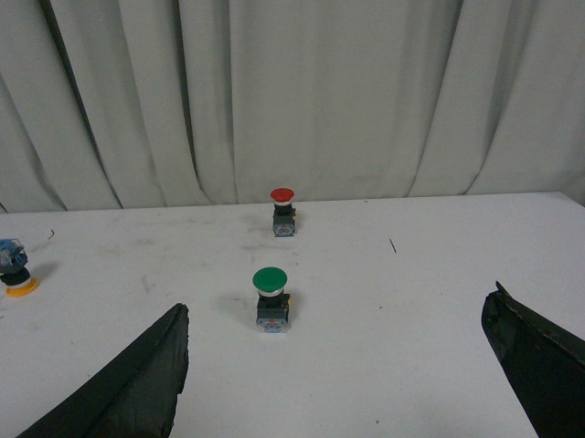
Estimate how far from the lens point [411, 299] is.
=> 47.4 centimeters
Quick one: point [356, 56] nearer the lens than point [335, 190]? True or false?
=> True
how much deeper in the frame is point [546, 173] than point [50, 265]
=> 12.7 centimeters
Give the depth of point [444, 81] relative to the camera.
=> 57.4 centimeters
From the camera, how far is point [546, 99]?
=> 59.0 centimeters
